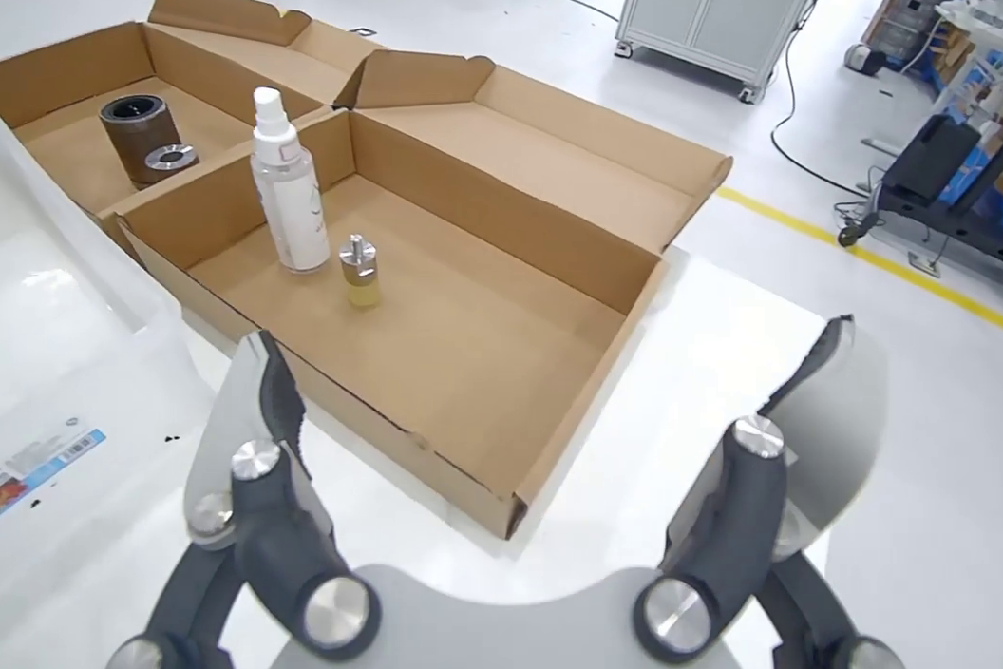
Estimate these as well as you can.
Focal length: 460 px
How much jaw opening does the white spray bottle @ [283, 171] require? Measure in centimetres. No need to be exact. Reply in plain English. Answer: About 4 cm, judging by the image.
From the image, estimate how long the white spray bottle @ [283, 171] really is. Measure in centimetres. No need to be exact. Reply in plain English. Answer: It measures roughly 14 cm.
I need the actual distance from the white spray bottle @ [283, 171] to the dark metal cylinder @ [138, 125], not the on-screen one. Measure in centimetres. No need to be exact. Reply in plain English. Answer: The distance is about 18 cm.
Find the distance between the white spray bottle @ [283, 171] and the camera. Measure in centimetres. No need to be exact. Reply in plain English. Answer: About 30 cm from the camera.
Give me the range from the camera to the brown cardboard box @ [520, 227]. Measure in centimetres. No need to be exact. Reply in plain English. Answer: The camera is 39 cm from the brown cardboard box @ [520, 227].
